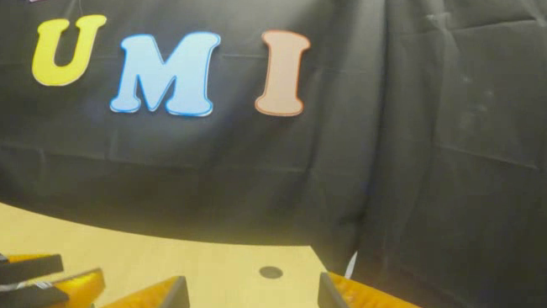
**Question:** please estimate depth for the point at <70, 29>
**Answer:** Somewhere near 632 mm.

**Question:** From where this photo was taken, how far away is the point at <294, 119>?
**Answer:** Around 758 mm.

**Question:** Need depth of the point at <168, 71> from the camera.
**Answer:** About 696 mm.

